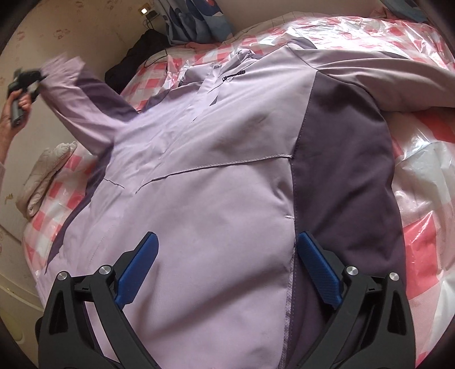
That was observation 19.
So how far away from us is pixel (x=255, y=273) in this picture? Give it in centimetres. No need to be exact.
Roughly 10 cm.
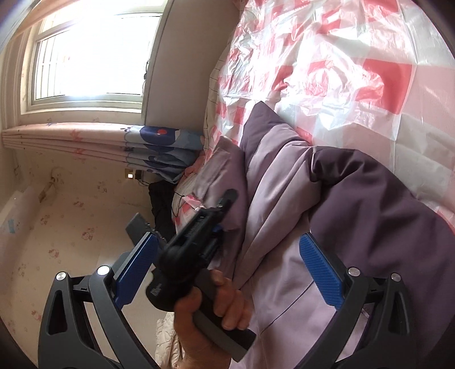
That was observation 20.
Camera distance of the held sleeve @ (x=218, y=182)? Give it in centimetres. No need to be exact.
Roughly 24 cm.
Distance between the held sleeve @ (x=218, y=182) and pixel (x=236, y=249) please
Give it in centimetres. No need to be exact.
Roughly 10 cm.
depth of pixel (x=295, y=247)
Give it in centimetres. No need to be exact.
Roughly 18 cm.
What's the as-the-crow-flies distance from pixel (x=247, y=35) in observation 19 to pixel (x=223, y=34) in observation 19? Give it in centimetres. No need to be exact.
Roughly 18 cm.
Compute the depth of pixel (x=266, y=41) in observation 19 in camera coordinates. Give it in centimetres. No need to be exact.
Roughly 40 cm.
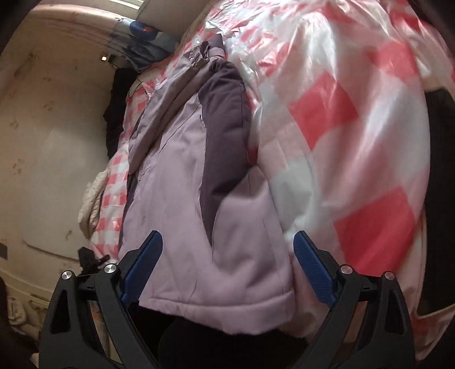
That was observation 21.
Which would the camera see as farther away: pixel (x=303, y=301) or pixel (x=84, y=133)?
Pixel (x=84, y=133).
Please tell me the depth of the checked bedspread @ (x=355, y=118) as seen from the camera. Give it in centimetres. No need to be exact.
Roughly 10 cm.
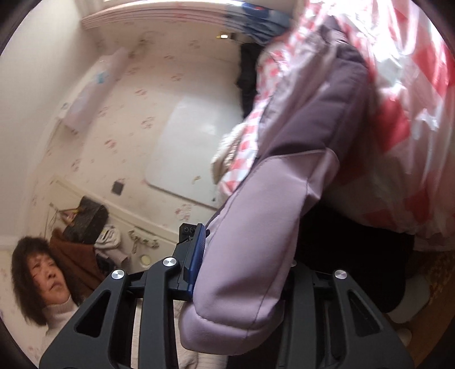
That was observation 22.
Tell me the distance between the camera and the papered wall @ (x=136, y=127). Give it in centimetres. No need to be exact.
Roughly 120 cm.
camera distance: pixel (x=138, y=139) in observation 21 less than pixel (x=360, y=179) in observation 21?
No.
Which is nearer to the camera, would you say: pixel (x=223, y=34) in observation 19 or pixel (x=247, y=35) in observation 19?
Pixel (x=247, y=35) in observation 19.
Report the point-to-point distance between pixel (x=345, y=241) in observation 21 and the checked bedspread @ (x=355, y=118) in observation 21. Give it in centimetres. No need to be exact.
Roughly 9 cm.
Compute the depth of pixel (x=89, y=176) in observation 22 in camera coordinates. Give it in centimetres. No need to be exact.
Roughly 109 cm.
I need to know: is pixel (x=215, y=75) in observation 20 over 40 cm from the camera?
Yes.
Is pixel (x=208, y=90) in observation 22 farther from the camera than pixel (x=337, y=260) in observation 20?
Yes.
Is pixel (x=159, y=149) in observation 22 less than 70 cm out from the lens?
No.
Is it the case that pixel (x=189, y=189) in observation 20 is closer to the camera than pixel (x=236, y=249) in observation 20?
No.
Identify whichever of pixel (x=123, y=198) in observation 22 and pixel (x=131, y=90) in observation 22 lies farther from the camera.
Pixel (x=131, y=90) in observation 22.
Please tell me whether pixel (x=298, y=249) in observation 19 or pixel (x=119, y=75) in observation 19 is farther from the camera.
Pixel (x=119, y=75) in observation 19.
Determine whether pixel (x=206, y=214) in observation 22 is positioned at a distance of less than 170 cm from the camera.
Yes.
